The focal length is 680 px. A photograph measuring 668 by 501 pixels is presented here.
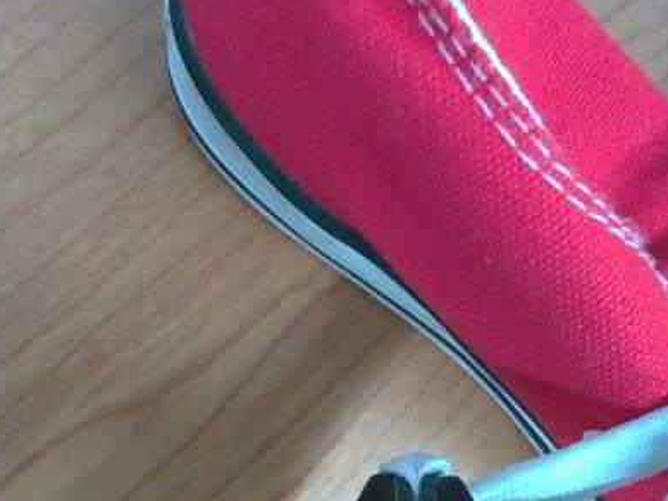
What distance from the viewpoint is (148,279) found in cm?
12.6

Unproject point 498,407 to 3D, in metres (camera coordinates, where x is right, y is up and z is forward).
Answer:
(0.035, -0.033, 0.139)

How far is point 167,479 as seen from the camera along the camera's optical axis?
0.12m

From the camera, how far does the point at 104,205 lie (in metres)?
0.13

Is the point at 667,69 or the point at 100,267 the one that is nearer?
the point at 100,267

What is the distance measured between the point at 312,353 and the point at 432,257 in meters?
0.05

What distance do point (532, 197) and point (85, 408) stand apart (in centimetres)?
8.4

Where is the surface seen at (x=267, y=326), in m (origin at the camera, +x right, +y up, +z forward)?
(-0.012, -0.014, 0.130)

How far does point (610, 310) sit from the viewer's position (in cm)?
8.4

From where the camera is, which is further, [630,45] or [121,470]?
[630,45]

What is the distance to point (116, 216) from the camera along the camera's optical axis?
0.414ft

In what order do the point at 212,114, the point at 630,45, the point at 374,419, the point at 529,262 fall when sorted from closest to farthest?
the point at 529,262
the point at 212,114
the point at 374,419
the point at 630,45

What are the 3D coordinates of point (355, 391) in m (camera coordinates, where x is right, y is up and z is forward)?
(0.004, -0.028, 0.132)

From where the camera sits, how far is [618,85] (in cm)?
11.5

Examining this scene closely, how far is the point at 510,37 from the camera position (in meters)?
0.10

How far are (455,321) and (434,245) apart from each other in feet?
0.05

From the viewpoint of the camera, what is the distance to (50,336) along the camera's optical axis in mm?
120

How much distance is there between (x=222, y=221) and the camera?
0.13m

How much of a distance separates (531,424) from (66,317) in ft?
0.27

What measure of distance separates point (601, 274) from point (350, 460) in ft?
0.22

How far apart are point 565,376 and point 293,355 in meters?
0.06

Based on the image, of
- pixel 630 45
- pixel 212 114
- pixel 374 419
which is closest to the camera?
pixel 212 114

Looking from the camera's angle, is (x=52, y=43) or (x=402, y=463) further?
(x=52, y=43)
